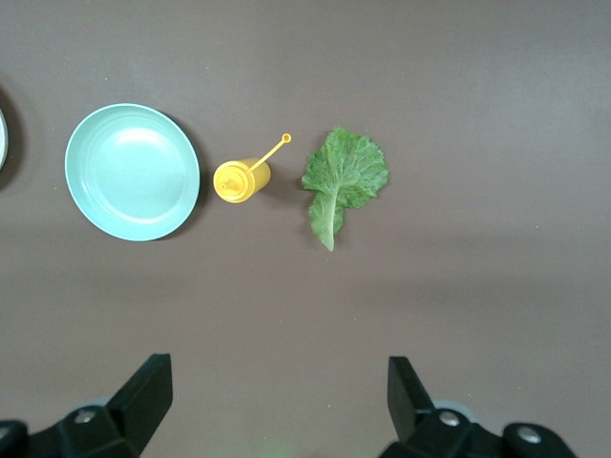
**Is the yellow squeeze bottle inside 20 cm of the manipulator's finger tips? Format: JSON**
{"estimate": false}

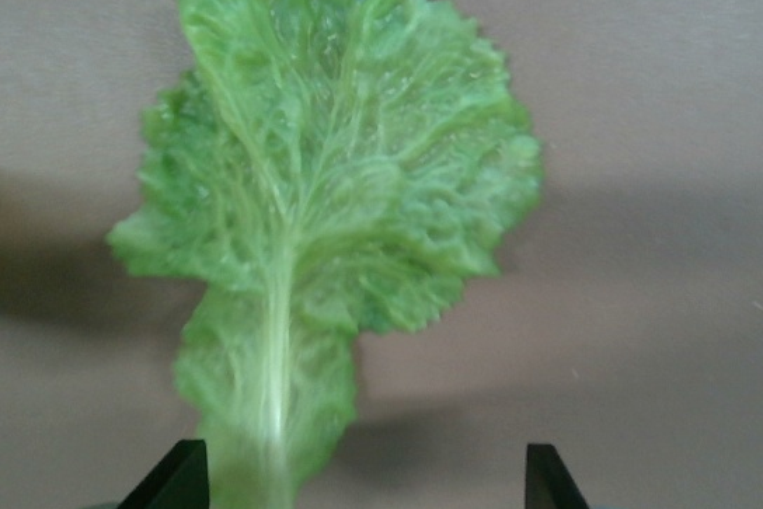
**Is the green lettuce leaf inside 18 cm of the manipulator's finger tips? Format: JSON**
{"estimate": true}

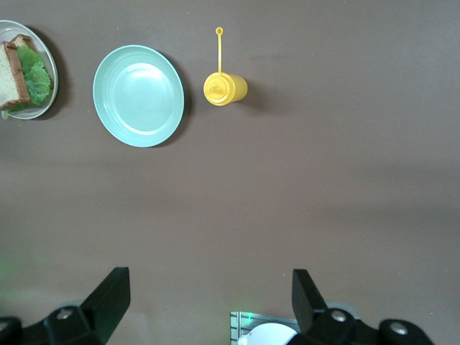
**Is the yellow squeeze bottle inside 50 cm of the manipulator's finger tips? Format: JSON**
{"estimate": true}

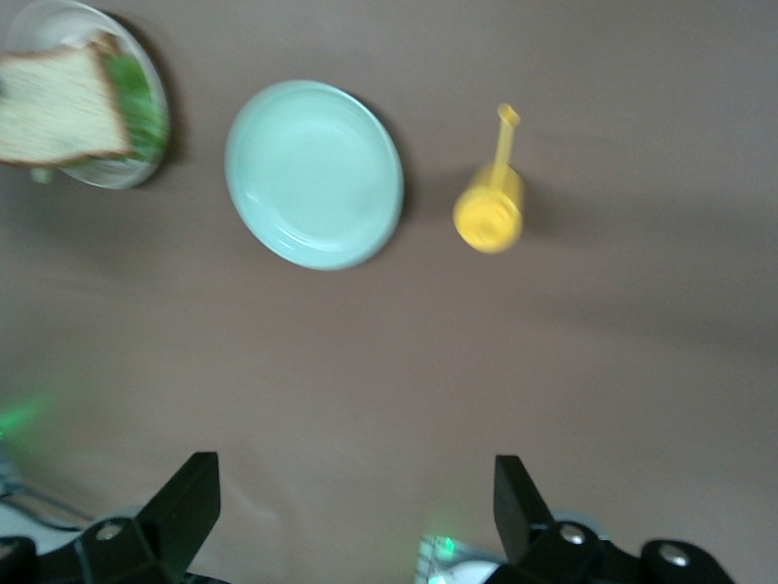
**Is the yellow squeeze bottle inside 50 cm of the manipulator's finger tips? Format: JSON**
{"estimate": true}

